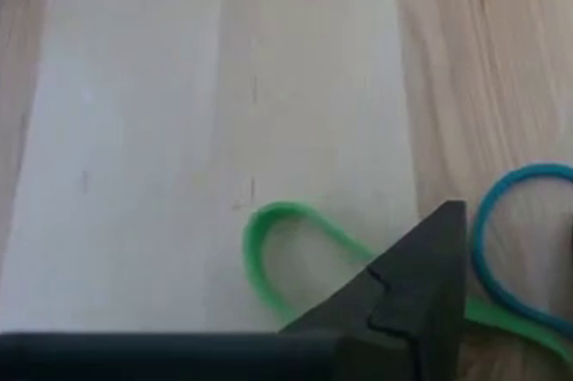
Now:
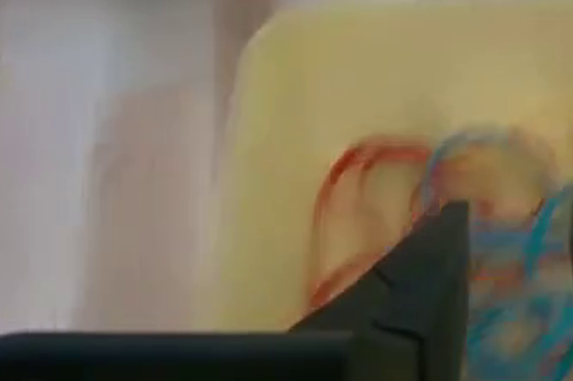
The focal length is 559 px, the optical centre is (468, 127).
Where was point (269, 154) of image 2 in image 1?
out of view
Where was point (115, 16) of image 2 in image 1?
out of view
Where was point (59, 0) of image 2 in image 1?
out of view
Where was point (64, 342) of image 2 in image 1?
on the gripper
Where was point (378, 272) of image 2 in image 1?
on the gripper
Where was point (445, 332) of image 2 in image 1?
on the gripper
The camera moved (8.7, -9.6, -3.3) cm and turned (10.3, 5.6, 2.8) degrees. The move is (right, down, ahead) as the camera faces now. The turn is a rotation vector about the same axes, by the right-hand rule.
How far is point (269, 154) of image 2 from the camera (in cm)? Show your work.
Same point in image 1: out of view, so can't triangulate
Depth: about 20.9 cm
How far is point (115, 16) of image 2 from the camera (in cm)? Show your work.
Same point in image 1: out of view, so can't triangulate
Depth: about 24.3 cm
